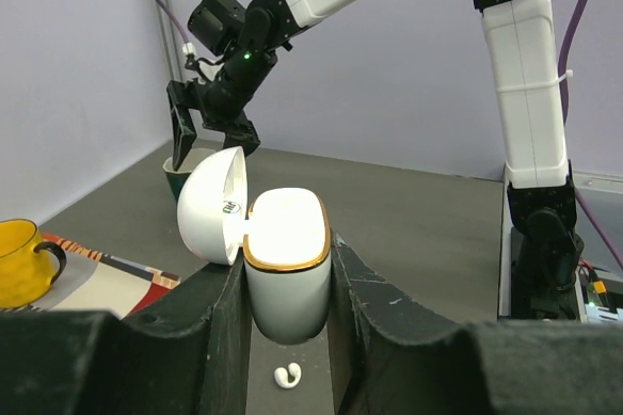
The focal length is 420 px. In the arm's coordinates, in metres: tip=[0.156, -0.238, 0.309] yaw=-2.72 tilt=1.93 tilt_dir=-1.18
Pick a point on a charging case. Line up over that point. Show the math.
Charging case: at (285, 237)
Where the gripper would land: (289, 241)
Error right in the picture ≈ 0.001 m
Error up in the picture ≈ -0.025 m
Picture right, in the arm's axes = (cos(yaw), sin(yaw)) = (cos(-2.72), sin(-2.72)) = (-0.912, -0.409)
Picture up, in the arm's axes = (-sin(yaw), cos(yaw)) = (0.409, -0.912)
Move = error right × picture right + error up × picture up = 0.001 × (-0.912, -0.409) + (-0.025) × (0.409, -0.912) = (-0.011, 0.022) m
Target = tip + move = (0.156, -0.238) + (-0.011, 0.022) = (0.145, -0.216) m
Distance to move = √((-0.011)² + 0.022²) = 0.025 m
Lined up before the move (within 0.02 m)? 0.025 ≥ 0.02, so no
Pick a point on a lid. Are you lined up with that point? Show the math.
Lid: at (213, 197)
Where the gripper would land: (289, 241)
Error right in the picture ≈ -0.018 m
Error up in the picture ≈ -0.023 m (as if seen from straight overhead; perspective puts the point's pixel above the landing spot)
Picture right, in the arm's axes = (cos(yaw), sin(yaw)) = (cos(-2.72), sin(-2.72)) = (-0.912, -0.409)
Picture up, in the arm's axes = (-sin(yaw), cos(yaw)) = (0.409, -0.912)
Move = error right × picture right + error up × picture up = -0.018 × (-0.912, -0.409) + (-0.023) × (0.409, -0.912) = (0.007, 0.028) m
Target = tip + move = (0.156, -0.238) + (0.007, 0.028) = (0.163, -0.210) m
Distance to move = √(0.007² + 0.028²) = 0.029 m
Lined up (within 0.02 m)? 0.029 ≥ 0.02, so no
